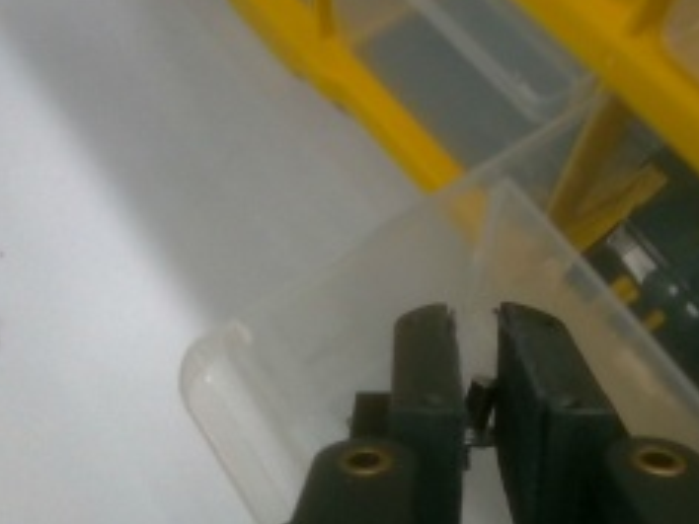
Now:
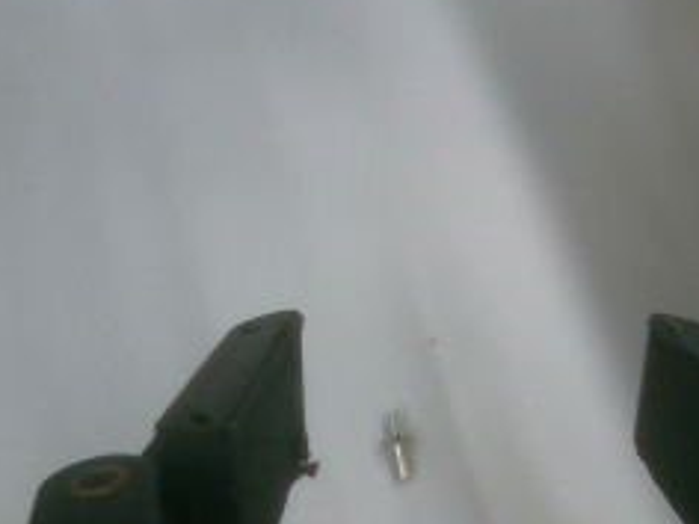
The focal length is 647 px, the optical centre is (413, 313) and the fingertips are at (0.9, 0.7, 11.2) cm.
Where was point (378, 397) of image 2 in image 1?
out of view
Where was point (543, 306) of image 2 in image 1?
[85, 210]
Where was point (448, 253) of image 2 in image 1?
[8, 192]
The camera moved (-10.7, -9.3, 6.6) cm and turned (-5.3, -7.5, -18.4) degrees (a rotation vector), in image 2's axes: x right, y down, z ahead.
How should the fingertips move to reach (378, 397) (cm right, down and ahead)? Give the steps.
Match in image 1: out of view, so can't triangulate
Estimated depth ≈ 17.2 cm
Right of the camera = (x − centre x) × depth / focal length = (378 − 413) × 17.2 / 647 = -0.9 cm
Down from the camera = (y − centre y) × depth / focal length = (397 − 313) × 17.2 / 647 = 2.2 cm
From the fingertips = (right, down, depth) − fingertips = (-0.9, 2.2, 17.2) − (0.9, 0.7, 11.2) = (-1.8, 1.5, 6.0) cm
Between the fingers? no
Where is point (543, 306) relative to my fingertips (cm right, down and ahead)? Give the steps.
Match in image 1: (85, 210)
Lens distortion: small
Corrected for the turn = (85, 210) rotated by (5.3, 7.5, 18.4) degrees = (234, 72)
Parallax in x = 234 − 543 = -309 px
Pixels from centre = 234 − 413 = -179 px
Depth = (focal length × move right − pixels from centre × move ahead) / parallax = (647 × (-10.7) − (-179) × 6.6) / (-309) = (-6922.9 − (-1181.4)) / (-309) = -5741.5 / (-309) = 18.6 cm
Right of the camera = (x − centre x) × depth / focal length = (543 − 413) × 18.6 / 647 = 3.7 cm
Down from the camera = (y − centre y) × depth / focal length = (306 − 313) × 18.6 / 647 = -0.2 cm
From the fingertips = (right, down, depth) − fingertips = (3.7, -0.2, 18.6) − (0.9, 0.7, 11.2) = (2.8, -0.9, 7.4) cm
Between the fingers? no
